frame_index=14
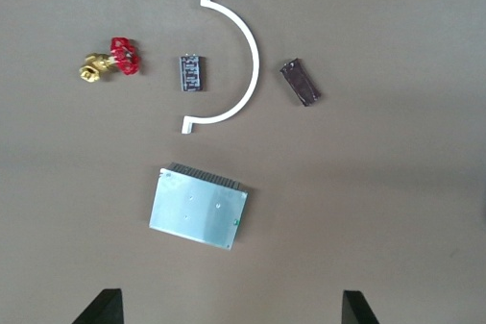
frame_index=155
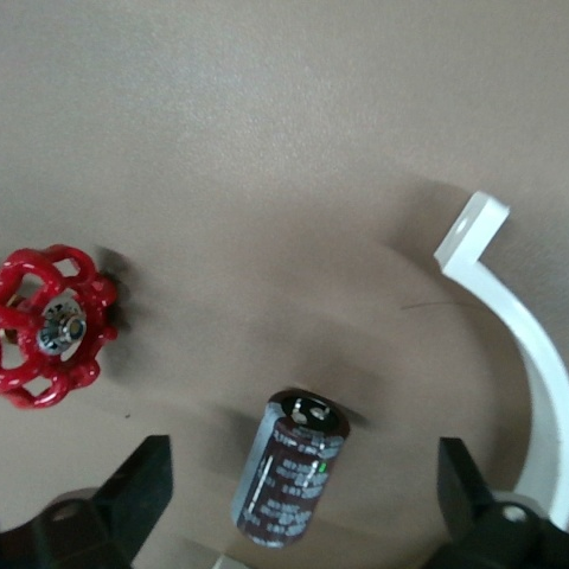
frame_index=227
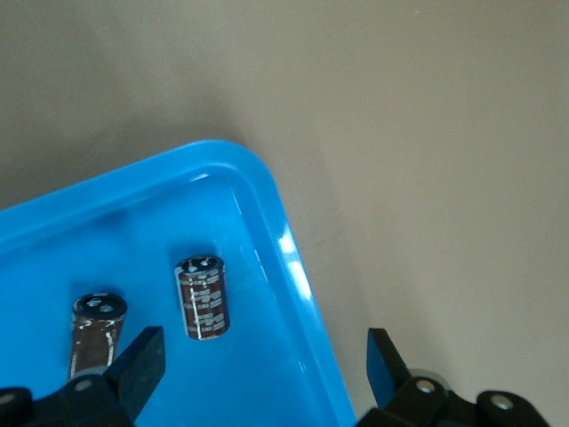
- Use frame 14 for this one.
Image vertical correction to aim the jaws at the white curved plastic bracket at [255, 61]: up
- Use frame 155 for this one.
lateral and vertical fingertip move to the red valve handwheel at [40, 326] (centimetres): left by 7; up by 5
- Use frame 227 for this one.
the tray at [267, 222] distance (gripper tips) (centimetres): 7
